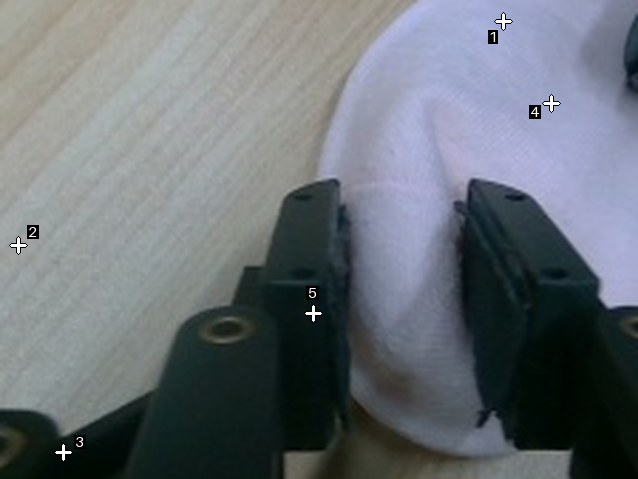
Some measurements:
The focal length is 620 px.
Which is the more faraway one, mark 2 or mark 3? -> mark 2
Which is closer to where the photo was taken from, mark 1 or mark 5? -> mark 5
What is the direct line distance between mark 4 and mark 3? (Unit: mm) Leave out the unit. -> 104
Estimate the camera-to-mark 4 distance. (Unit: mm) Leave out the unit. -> 120
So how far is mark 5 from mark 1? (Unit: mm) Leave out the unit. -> 81
